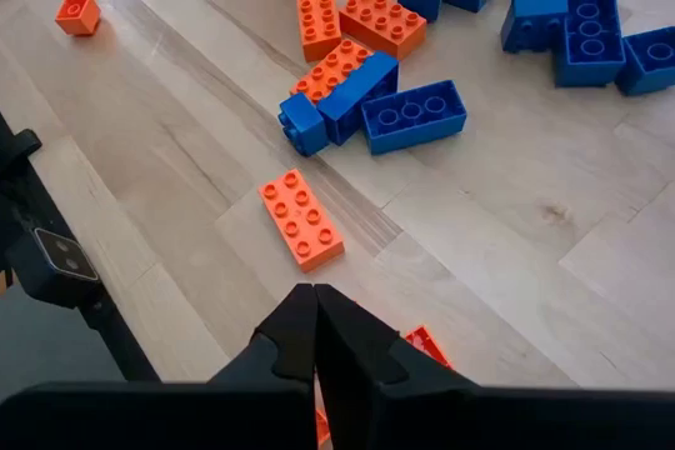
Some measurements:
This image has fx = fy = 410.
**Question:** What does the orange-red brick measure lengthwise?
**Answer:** 6.5 centimeters

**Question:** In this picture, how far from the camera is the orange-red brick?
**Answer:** 26.5 centimeters

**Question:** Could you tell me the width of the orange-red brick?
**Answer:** 3.1 centimeters

